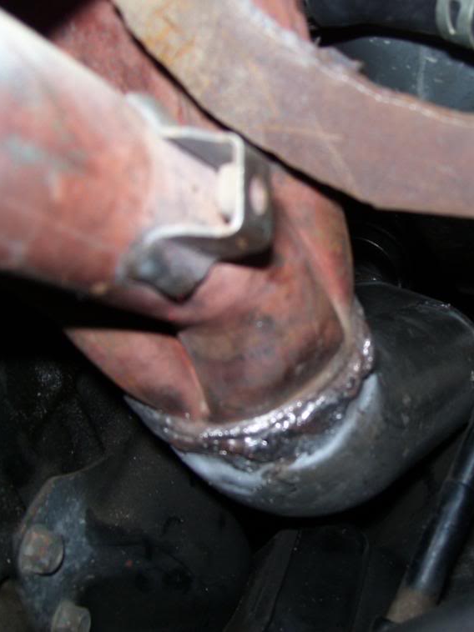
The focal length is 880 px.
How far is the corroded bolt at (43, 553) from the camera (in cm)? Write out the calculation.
Edge pixels: (40, 524), (40, 576)
True size ≈ 2.4 cm
Apparent size = 576 - 524 = 52 px
Depth = focal length · true size / apparent size = 880 · 2.4 / 52 = 40.6 cm
